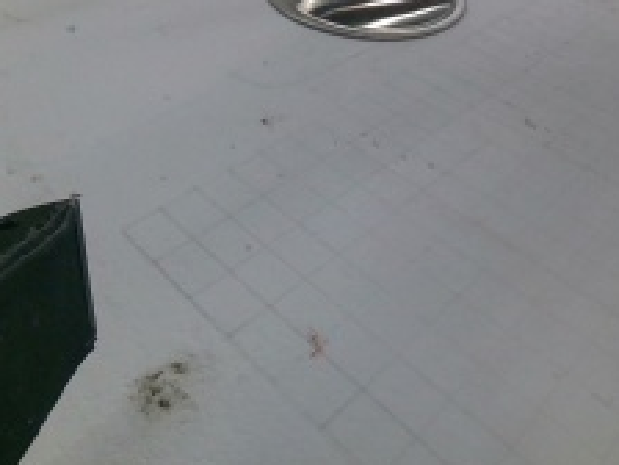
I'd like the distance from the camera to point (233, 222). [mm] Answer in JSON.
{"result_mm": 266}
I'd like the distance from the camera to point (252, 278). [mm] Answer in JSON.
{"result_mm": 245}
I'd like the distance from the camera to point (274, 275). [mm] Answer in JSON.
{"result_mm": 247}
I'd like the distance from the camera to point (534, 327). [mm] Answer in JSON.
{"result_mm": 236}
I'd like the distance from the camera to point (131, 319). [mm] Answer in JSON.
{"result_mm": 228}
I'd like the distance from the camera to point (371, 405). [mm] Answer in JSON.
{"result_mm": 210}
